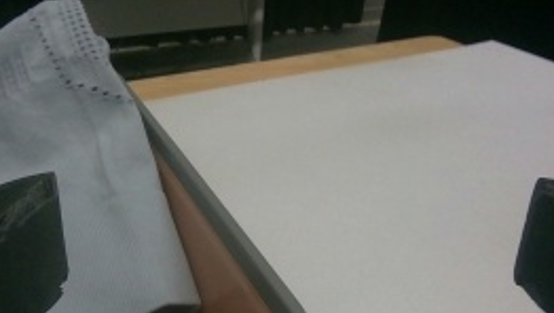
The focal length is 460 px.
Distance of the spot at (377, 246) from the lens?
Roughly 304mm.
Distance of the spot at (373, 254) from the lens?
Roughly 297mm.
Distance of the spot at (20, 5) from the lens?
Roughly 1605mm.
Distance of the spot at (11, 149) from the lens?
Roughly 209mm.
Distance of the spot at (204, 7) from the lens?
Roughly 1883mm.
